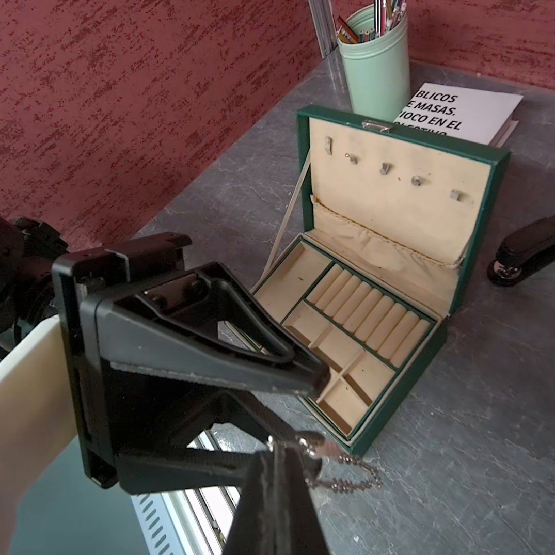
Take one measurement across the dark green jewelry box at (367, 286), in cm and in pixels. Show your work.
Actual span ≈ 23.9 cm
Opposite edges: (273, 263), (456, 308)
Span in pixels = √((456 - 273)² + (308 - 263)²) = 188 px
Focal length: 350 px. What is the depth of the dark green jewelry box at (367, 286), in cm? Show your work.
Depth = focal length × actual span / span in pixels = 350 × 23.9 / 188 = 44.5 cm
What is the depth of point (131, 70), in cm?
66.4
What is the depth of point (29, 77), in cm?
58.0
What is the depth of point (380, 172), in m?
0.387
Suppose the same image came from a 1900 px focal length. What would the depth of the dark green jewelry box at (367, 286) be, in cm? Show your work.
Depth = focal length × actual span / span in pixels = 1900 × 23.9 / 188 = 241.5 cm
